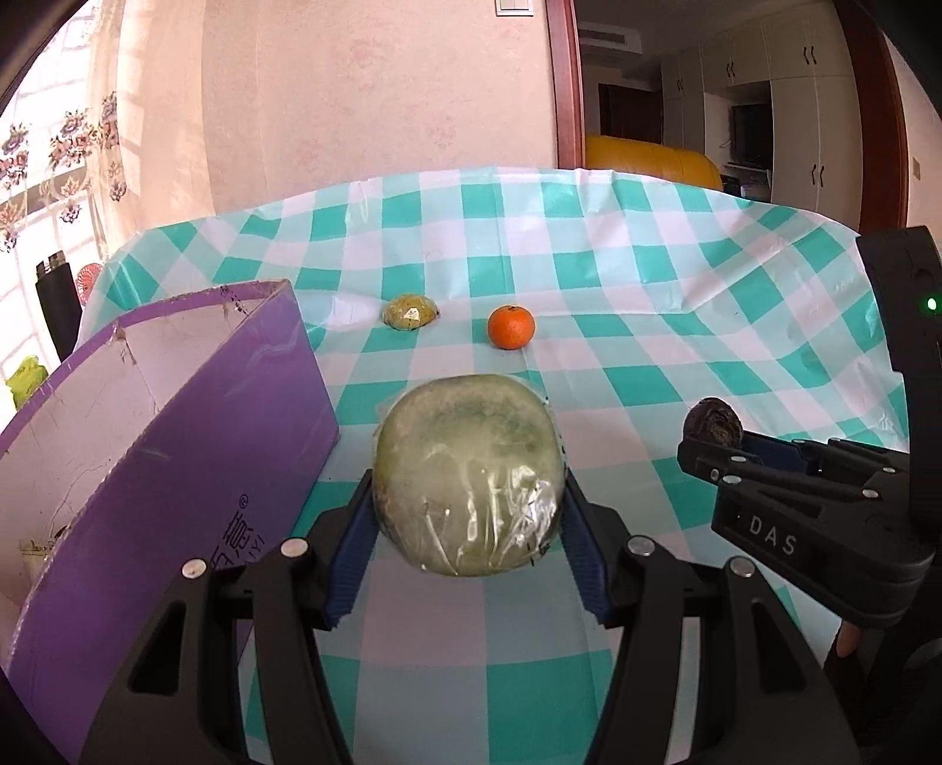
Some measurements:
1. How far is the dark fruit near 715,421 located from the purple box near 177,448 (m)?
0.242 m
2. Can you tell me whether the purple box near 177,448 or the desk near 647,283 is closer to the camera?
The purple box
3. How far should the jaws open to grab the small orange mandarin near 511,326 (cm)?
4.6 cm
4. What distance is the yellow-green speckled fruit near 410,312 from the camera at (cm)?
38.7 cm
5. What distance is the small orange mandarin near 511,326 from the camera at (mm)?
325 mm
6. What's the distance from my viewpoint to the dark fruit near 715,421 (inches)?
6.2 in
